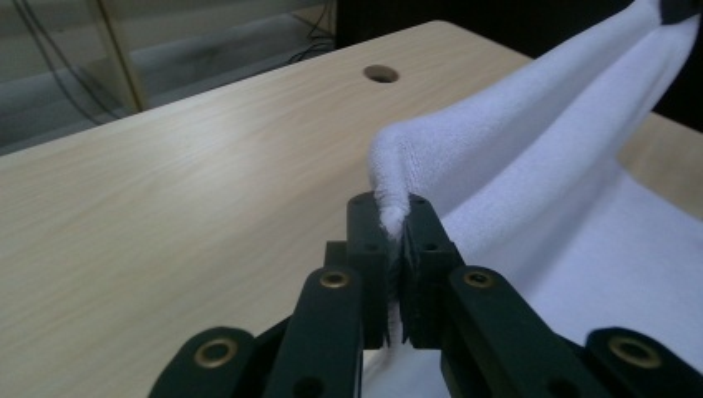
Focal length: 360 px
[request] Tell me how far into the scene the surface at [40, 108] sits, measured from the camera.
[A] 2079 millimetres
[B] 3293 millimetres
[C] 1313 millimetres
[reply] [C]
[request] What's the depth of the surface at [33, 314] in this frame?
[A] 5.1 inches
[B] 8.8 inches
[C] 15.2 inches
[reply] [B]
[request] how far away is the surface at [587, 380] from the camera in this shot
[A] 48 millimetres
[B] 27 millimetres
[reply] [A]
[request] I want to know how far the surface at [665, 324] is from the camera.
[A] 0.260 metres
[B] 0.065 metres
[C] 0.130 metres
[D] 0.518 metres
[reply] [A]
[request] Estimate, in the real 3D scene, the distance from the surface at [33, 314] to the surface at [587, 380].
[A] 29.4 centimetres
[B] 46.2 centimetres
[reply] [A]
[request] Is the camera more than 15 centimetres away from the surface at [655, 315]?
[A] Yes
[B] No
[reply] [A]
